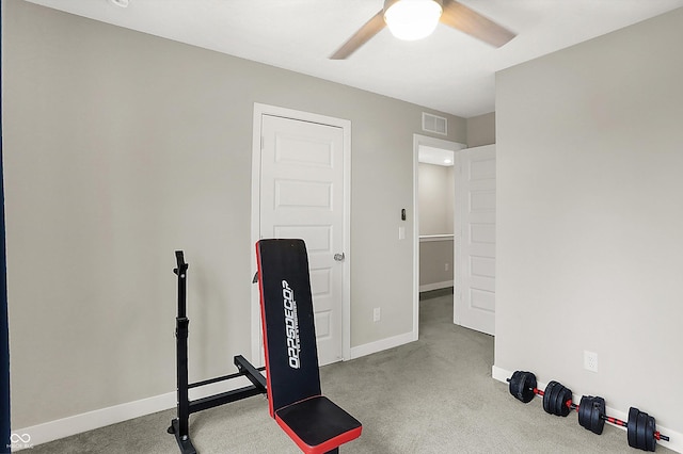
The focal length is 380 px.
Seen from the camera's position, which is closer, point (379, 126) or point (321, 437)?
point (321, 437)

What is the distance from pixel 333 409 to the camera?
2.04 meters

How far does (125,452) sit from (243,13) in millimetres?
2660

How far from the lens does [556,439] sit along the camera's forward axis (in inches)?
91.3

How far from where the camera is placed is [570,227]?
275 centimetres

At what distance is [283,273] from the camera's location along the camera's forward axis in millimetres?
2270

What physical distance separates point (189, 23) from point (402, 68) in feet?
5.31

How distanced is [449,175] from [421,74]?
4.60 meters

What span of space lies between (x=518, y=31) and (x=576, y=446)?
8.54 ft

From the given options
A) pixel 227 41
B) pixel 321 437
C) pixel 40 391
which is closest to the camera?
pixel 321 437

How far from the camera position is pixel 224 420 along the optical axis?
2520mm

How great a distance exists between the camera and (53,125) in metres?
2.30

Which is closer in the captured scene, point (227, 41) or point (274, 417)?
point (274, 417)

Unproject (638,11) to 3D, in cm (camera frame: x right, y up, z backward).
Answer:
(177, 129, -228)

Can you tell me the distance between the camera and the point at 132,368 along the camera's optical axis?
2533 millimetres

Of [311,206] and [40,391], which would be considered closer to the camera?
[40,391]

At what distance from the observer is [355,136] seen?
360cm

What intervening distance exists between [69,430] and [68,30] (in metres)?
2.43

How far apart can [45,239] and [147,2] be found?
4.98ft

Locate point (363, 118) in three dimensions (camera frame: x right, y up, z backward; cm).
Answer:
(21, 103, -365)

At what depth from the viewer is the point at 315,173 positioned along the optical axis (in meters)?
3.33

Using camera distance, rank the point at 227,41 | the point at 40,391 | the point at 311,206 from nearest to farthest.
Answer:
1. the point at 40,391
2. the point at 227,41
3. the point at 311,206

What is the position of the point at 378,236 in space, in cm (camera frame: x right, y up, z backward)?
(36, -9, -377)
